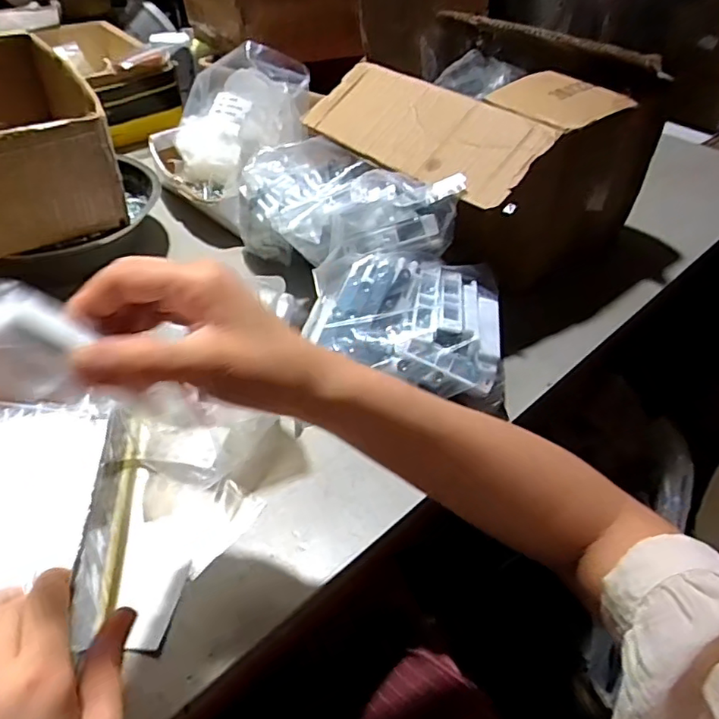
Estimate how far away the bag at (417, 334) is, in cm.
55.8
